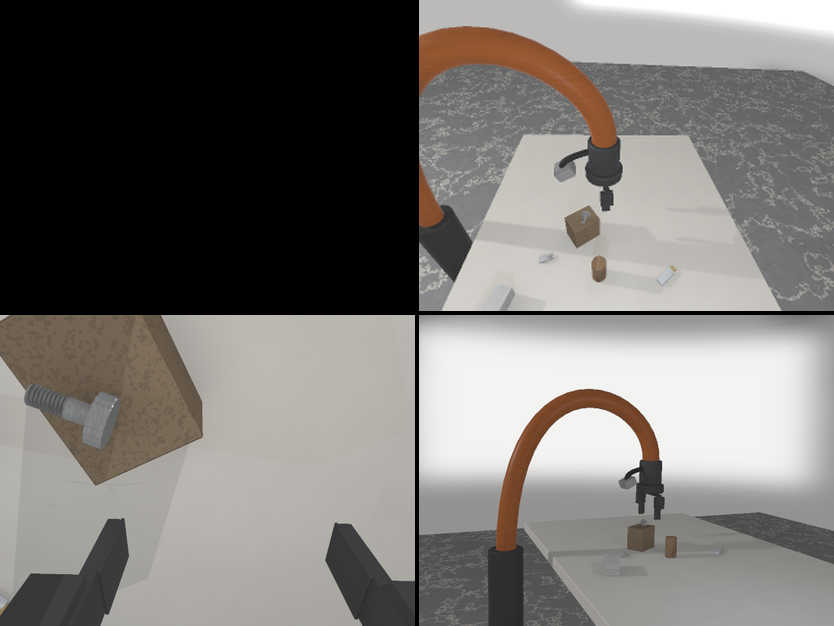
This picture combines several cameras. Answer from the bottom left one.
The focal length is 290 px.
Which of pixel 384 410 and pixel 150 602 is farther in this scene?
pixel 150 602

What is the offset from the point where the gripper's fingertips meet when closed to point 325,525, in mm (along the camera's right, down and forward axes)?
(78, 12, 96)

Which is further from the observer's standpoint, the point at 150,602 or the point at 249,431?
the point at 150,602

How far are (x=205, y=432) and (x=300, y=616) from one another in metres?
0.19

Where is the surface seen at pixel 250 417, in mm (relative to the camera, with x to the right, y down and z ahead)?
(26, -33, 179)

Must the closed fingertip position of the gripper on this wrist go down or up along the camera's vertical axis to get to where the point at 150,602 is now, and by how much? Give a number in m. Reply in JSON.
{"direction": "down", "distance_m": 0.083}

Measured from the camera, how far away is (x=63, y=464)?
0.625 ft

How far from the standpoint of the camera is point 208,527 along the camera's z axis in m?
0.21

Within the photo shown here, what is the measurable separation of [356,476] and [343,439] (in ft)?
0.10

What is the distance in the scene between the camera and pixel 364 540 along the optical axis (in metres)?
0.22

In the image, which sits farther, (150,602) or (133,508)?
(150,602)

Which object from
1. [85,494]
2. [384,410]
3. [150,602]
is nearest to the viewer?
[384,410]

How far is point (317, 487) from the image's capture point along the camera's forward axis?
20.2 cm

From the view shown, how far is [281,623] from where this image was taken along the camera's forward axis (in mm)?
263

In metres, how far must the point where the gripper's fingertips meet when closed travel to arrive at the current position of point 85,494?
0.12

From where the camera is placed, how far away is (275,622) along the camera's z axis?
10.32 inches

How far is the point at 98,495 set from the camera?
20.1 cm

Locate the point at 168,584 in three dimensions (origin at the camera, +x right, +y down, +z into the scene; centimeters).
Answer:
(-3.2, 9.2, 23.9)

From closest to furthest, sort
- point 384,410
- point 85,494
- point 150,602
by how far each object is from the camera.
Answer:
point 384,410, point 85,494, point 150,602

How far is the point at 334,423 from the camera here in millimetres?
182

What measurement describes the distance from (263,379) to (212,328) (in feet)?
0.13

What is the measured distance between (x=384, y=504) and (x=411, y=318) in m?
0.12

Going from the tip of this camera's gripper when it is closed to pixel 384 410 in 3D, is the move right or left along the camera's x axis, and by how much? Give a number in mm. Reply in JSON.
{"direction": "right", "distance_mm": 99}

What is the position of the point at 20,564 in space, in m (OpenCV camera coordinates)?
(-0.144, 0.072, 0.227)

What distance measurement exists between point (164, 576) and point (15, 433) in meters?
0.15

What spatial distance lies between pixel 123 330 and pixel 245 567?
191 millimetres

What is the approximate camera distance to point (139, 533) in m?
0.22
